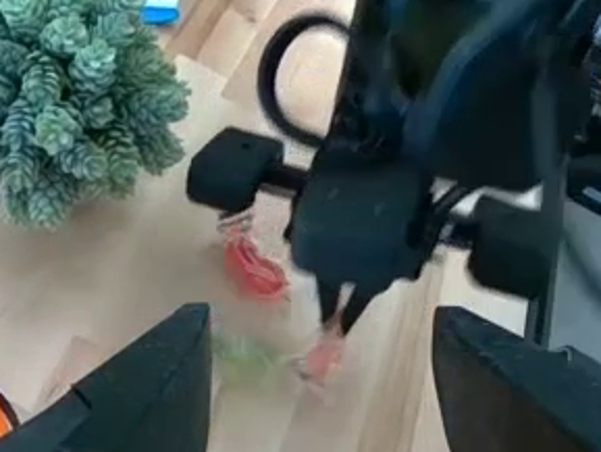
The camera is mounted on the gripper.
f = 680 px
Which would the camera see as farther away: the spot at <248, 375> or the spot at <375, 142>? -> The spot at <248, 375>
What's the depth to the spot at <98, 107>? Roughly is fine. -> 13 in
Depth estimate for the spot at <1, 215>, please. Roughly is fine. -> 16 in
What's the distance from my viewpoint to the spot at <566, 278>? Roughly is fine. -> 22 in
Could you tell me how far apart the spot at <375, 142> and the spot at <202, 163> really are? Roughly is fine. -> 4 in
